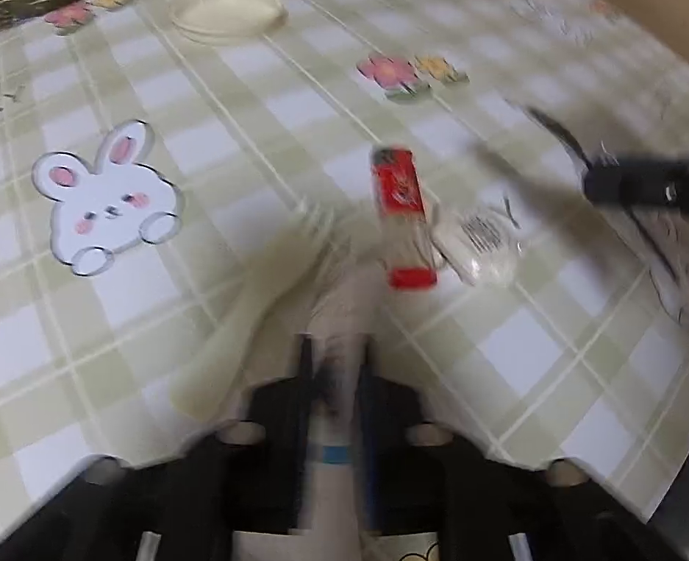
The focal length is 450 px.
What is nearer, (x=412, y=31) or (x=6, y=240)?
(x=6, y=240)

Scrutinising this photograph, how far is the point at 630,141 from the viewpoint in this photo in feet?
1.001

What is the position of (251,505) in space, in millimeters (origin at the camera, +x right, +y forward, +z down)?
(-15, 68, 38)

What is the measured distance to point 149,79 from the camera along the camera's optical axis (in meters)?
0.258

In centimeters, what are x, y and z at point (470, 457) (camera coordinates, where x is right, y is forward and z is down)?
(2.3, 7.5, 3.2)

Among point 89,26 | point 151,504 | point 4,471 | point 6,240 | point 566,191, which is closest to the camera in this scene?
point 151,504

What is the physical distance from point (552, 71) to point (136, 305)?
36.8 centimetres

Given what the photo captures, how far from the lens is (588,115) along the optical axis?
31.0 cm

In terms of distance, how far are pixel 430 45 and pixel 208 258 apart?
0.253 m

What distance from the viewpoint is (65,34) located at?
277mm

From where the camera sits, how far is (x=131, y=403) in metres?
0.163

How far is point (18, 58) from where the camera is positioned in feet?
0.844

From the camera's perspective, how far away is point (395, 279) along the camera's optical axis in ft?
0.661

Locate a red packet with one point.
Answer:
(401, 219)

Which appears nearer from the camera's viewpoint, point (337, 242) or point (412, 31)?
point (337, 242)

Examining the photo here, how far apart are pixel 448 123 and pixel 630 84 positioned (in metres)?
0.259

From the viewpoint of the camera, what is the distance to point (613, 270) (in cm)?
23.2

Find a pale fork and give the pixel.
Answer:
[246,313]

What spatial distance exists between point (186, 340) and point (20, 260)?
3.91 inches
